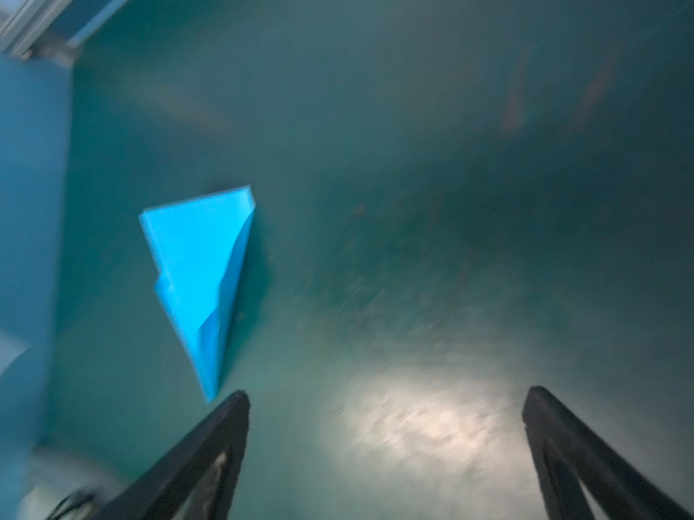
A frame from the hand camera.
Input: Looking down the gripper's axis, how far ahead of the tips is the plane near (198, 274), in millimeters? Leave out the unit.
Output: 175
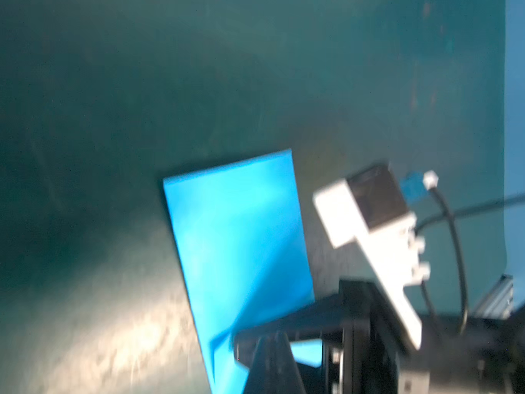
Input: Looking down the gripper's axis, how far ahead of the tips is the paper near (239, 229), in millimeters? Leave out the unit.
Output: 82
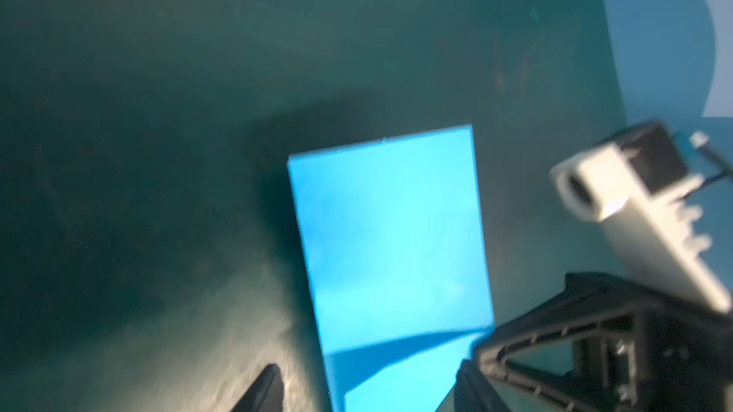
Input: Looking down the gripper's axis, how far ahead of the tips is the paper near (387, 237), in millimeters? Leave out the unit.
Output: 67
